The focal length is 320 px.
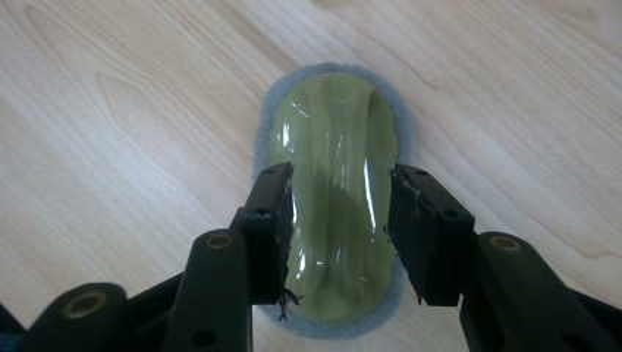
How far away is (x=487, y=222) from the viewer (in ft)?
0.584

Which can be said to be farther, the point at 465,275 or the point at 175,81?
the point at 175,81

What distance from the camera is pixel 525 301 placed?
0.177 ft

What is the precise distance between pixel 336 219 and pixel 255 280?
0.064 m

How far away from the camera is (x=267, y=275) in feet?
0.257

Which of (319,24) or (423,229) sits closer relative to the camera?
(423,229)

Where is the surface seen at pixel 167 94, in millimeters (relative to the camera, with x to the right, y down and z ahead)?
(-81, -47, 181)

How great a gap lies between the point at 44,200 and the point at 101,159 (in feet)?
0.128

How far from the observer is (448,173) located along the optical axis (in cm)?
18.0

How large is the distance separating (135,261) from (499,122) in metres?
0.220

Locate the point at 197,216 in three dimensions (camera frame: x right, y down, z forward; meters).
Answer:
(-0.063, 0.022, 0.178)

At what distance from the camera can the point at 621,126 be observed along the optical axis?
0.594 ft

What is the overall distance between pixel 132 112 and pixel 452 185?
186 mm

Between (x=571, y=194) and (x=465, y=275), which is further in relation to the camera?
(x=571, y=194)

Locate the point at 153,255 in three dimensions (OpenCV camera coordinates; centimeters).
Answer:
(-8.7, 4.4, 17.6)

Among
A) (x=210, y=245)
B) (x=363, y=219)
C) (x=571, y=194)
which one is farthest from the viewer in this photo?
(x=571, y=194)

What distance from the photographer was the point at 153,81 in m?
0.182

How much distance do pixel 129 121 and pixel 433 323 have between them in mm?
205

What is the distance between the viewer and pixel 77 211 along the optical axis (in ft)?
0.582

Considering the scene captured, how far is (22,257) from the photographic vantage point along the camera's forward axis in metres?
0.176

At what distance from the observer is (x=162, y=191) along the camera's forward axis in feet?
0.585

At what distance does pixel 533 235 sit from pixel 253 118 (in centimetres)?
17.1

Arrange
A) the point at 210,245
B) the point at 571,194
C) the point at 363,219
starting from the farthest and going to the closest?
1. the point at 571,194
2. the point at 363,219
3. the point at 210,245
